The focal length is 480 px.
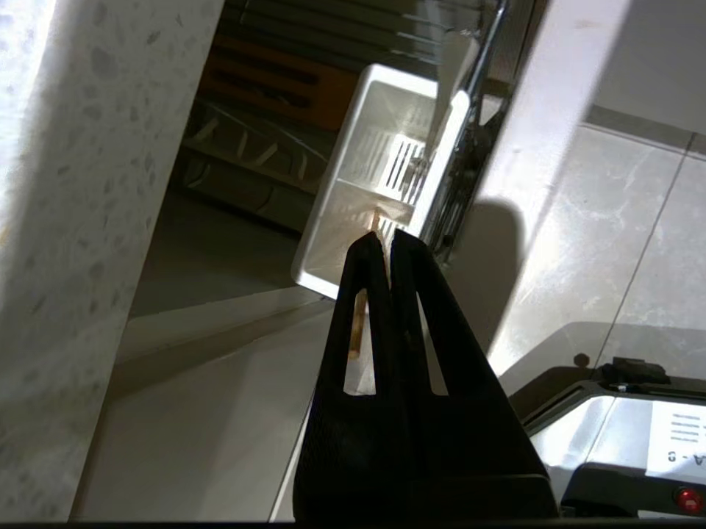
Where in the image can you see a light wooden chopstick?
(359, 323)

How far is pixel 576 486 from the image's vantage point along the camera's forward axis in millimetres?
562

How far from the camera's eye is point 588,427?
21.90 inches

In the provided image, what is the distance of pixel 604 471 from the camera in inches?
21.77

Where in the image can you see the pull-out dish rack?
(479, 59)

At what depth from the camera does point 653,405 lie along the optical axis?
542 millimetres

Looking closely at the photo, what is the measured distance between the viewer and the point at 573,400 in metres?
0.570

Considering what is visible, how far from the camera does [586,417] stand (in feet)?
1.825

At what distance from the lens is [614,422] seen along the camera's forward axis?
1.804 feet

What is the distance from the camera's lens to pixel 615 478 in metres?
0.550
